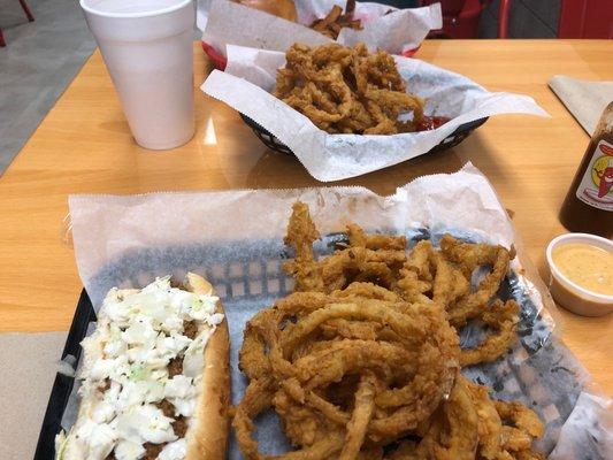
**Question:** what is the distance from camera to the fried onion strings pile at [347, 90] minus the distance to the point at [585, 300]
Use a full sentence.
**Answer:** The depth gap between the point at [585, 300] and the farther fried onion strings pile at [347, 90] is 15.8 centimetres.

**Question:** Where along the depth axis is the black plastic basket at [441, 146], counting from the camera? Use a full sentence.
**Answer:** The black plastic basket at [441, 146] lies at roughly 75.3 centimetres from the camera.

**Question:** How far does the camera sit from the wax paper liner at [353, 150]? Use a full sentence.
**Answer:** In this image, the depth of the wax paper liner at [353, 150] is roughly 73.5 centimetres.

